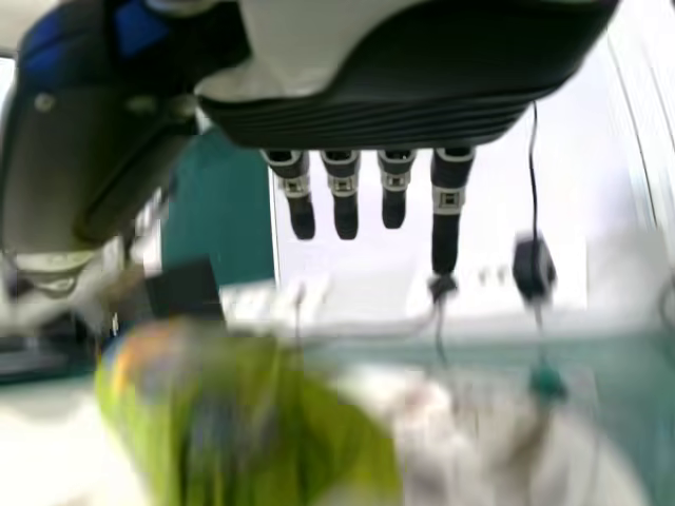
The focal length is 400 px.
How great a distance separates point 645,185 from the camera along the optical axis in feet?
1.255

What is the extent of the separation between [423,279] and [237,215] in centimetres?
50.7

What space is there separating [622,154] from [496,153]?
16.7cm

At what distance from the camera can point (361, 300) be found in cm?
58.3

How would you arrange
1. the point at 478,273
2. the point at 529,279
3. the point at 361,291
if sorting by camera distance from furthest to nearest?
the point at 361,291
the point at 478,273
the point at 529,279

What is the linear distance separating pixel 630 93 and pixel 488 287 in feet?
0.975

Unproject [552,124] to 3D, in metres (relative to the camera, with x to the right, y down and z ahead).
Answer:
(0.245, -0.164, 0.460)

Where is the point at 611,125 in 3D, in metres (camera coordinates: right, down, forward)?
(0.303, -0.154, 0.411)

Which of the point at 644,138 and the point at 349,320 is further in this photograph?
the point at 349,320

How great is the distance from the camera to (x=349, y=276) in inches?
25.56

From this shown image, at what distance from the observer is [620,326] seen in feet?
1.057

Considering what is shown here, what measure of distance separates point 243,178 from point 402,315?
54.2cm

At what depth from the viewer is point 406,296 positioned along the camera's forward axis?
1.726 ft

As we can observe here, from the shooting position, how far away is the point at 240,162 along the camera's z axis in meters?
0.873

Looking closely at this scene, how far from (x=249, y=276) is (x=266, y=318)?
0.512ft

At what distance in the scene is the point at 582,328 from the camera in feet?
1.139

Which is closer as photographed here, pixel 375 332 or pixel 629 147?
pixel 629 147

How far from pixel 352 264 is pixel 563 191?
34.5 centimetres

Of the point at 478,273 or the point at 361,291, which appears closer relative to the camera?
the point at 478,273

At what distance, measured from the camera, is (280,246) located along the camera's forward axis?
2.596ft

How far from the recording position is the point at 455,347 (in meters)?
0.423

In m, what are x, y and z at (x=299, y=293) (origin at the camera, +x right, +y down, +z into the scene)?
(-0.110, 0.072, 0.709)

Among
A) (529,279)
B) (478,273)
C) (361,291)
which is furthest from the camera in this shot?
(361,291)
